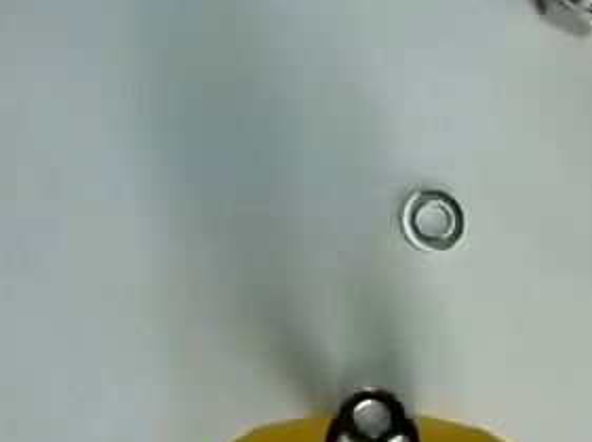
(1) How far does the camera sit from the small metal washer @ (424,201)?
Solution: About 14.0 cm.
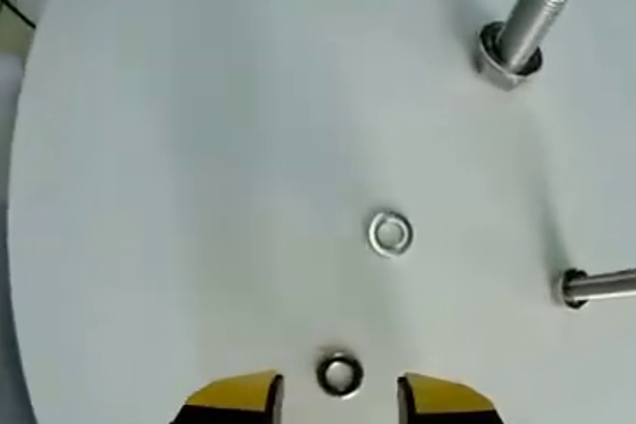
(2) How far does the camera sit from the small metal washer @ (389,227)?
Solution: About 15.8 cm.
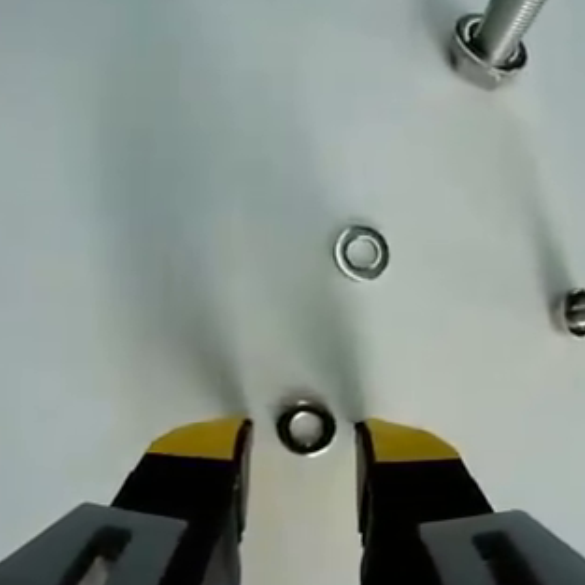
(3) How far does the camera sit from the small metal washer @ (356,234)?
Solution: About 14.1 cm.
